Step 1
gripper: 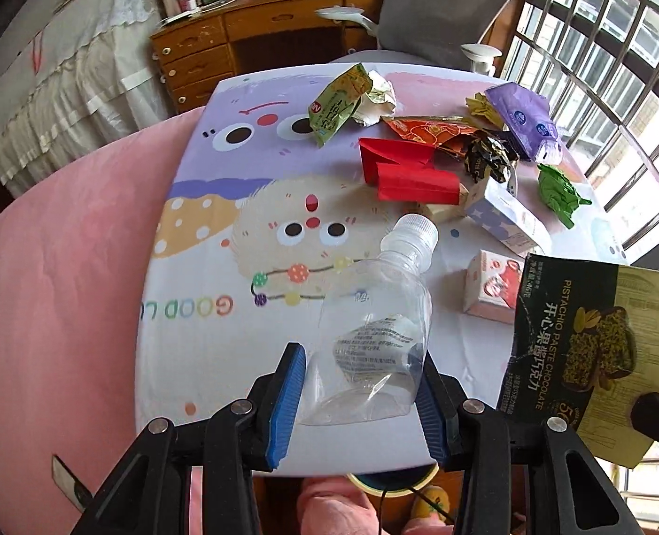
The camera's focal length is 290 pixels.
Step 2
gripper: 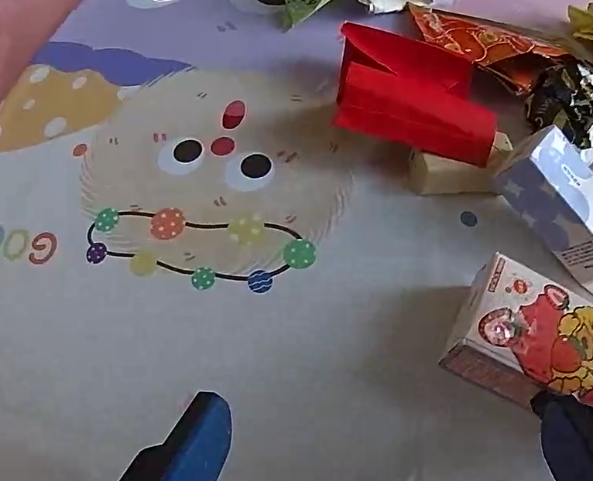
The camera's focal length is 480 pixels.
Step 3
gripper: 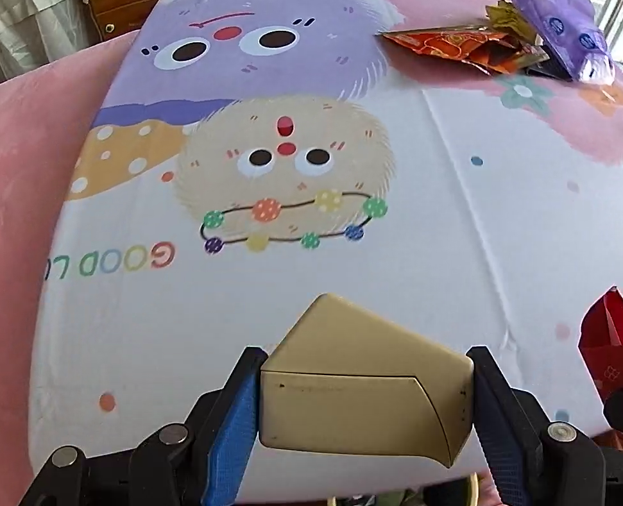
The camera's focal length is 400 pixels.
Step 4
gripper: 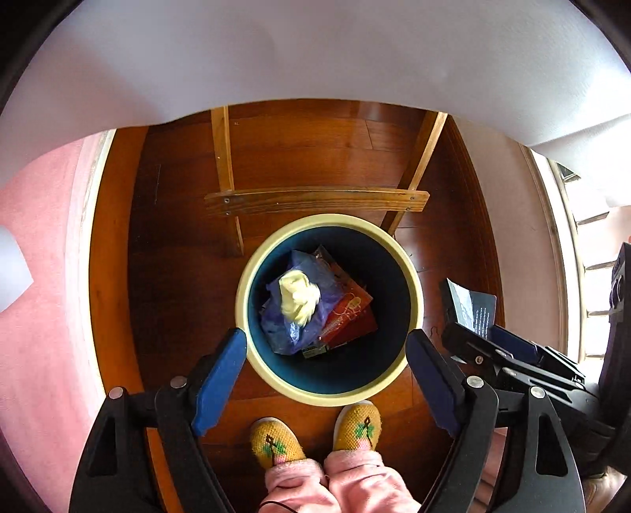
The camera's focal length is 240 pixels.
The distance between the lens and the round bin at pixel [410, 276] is 308 mm.
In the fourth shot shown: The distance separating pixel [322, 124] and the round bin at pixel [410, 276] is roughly 502 mm.
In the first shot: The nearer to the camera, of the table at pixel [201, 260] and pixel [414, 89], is the table at pixel [201, 260].
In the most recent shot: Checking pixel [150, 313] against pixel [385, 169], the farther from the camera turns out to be pixel [385, 169].
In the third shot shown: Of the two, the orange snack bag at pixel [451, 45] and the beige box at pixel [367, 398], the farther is the orange snack bag.
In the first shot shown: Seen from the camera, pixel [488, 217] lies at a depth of 252 mm.
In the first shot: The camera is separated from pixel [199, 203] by 334 mm.
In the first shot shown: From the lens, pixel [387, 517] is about 622 mm away.
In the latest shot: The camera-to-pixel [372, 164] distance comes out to 600 mm.
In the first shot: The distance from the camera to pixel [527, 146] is 328 mm.
